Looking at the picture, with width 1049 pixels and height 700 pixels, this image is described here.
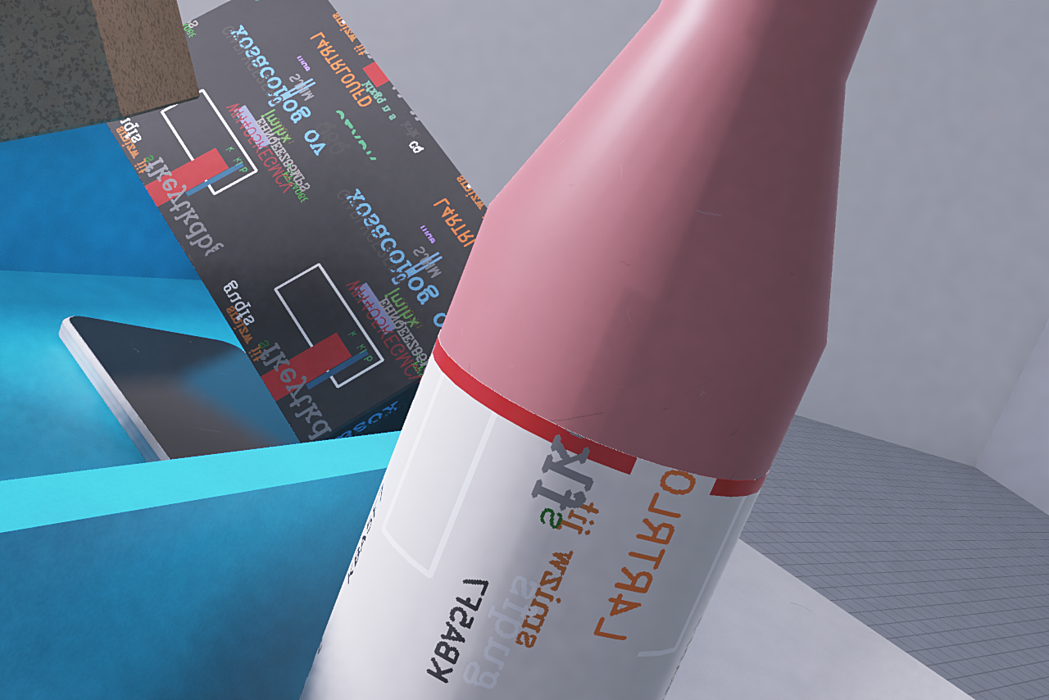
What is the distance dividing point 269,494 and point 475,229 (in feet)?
0.633

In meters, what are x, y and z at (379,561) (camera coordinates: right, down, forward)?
(-0.024, 0.034, 0.204)

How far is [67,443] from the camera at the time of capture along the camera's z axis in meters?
0.386

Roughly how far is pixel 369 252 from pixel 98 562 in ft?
0.719

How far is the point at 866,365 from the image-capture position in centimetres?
451.0

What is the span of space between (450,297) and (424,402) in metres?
0.194

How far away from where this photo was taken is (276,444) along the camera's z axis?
16.86 inches

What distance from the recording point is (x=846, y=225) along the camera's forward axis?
427.4cm

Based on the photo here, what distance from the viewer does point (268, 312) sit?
1.304 feet

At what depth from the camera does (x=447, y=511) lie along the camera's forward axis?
0.193 m

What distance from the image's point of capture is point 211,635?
232mm

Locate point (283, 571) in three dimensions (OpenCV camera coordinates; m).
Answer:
(-0.047, 0.043, 0.243)

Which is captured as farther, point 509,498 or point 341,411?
point 341,411

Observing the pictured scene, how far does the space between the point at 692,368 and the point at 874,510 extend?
139.97 inches

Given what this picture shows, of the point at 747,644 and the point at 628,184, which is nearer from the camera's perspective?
the point at 628,184

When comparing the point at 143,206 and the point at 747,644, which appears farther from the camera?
the point at 143,206

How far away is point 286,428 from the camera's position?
44.7 centimetres

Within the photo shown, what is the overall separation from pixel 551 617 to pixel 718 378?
44 mm

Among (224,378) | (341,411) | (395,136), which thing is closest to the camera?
(341,411)

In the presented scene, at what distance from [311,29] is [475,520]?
30.2 centimetres

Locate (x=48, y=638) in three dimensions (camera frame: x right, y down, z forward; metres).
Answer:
(-0.074, 0.045, 0.194)

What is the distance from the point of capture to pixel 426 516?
19.6 centimetres

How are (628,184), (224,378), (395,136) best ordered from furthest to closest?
(224,378)
(395,136)
(628,184)
